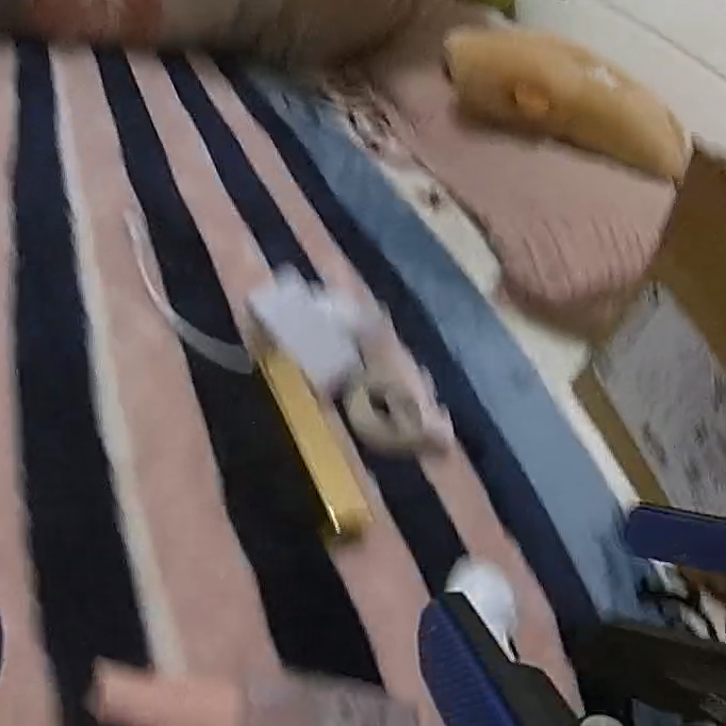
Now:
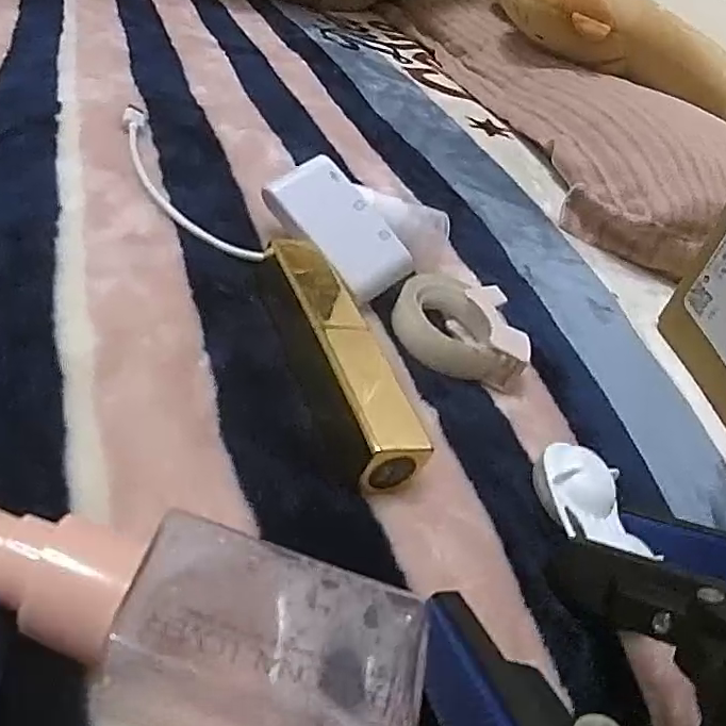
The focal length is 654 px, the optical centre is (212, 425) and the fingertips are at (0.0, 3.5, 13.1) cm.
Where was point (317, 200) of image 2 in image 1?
[290, 314]
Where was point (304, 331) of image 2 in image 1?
[279, 423]
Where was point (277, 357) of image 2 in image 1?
[261, 445]
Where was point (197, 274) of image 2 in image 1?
[199, 378]
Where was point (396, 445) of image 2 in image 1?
[346, 508]
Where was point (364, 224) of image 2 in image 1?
[325, 331]
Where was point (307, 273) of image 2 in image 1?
[279, 373]
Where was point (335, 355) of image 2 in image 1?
[301, 441]
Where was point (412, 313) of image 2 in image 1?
[361, 405]
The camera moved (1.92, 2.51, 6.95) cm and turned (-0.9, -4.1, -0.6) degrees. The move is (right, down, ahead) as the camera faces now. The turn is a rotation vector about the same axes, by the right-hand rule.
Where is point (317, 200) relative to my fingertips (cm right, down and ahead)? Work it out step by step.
In image 1: (290, 314)
Lens distortion: too large to triangulate
Depth ≈ 21.4 cm
Right of the camera ≈ 3.6 cm
Down from the camera ≈ -7.7 cm
Offset = (right, down, depth) - fingertips = (3.6, -7.7, 21.4) - (0.0, 3.5, 13.1) = (3.6, -11.2, 8.3) cm
If I closed now, would that point be between the fingertips? no
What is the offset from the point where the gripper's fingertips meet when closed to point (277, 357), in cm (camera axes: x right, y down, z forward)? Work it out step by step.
In image 1: (261, 445)
Lens distortion: small
Without the rotation = (261, 445) rotated by (0.9, 4.1, 0.6) degrees = (308, 436)
Shift in y = 436 - 357 = 79 px
Pixels from centre = 436 - 425 = 11 px
Depth = (focal length · move down - pixels from centre · move ahead) / shift = (654 · 2.51 - 11 · 6.95) / 79 = (1641.54 - 76.45) / 79 = 1565.09 / 79 = 19.8 cm
Right of the camera = (x - centre x) · depth / focal length = (277 - 212) · 19.8 / 654 = 2.0 cm
Down from the camera = (y - centre y) · depth / focal length = (357 - 425) · 19.8 / 654 = -2.1 cm
Offset = (right, down, depth) - fingertips = (2.0, -2.1, 19.8) - (0.0, 3.5, 13.1) = (2.0, -5.6, 6.7) cm
If I closed now, would that point be between the fingertips? no
